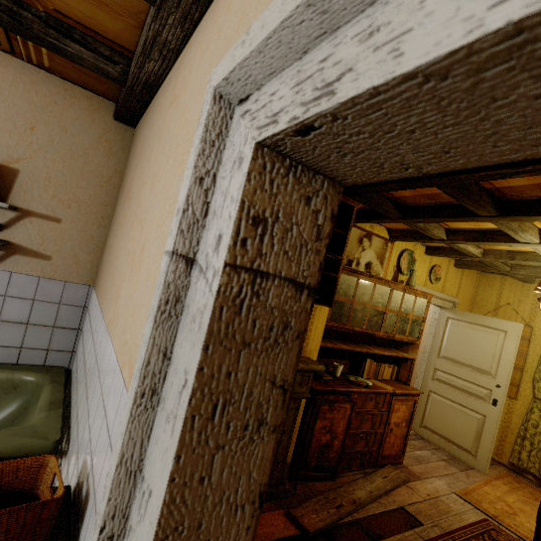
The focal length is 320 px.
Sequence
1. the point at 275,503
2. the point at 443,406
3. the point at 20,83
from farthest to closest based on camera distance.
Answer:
1. the point at 443,406
2. the point at 275,503
3. the point at 20,83

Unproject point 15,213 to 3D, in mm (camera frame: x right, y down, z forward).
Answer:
(-1842, -409, 2220)

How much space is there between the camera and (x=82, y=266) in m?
2.49

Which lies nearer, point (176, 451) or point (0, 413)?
point (176, 451)

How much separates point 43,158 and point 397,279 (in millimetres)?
4279

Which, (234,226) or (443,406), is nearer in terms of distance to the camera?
(234,226)

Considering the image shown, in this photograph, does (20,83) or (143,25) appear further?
(20,83)

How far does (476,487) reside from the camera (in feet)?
13.1

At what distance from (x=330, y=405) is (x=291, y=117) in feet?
10.7

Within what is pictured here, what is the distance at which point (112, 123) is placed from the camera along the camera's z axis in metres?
2.48

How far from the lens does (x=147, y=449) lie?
663mm

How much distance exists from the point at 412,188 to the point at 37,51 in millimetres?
2702

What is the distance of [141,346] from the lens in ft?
2.25

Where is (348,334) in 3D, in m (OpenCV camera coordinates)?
(0.99, 0.80, 4.07)

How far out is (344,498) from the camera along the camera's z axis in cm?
303

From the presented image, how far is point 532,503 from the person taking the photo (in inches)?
157

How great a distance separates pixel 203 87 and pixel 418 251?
4.49 meters

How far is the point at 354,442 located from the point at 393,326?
1404 millimetres

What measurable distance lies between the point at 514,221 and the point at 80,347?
3.50 metres

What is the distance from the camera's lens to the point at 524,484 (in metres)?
4.45

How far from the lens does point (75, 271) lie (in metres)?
2.46

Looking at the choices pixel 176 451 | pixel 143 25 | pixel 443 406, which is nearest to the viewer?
pixel 176 451

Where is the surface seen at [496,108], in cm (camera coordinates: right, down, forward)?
(23, -16, 33)
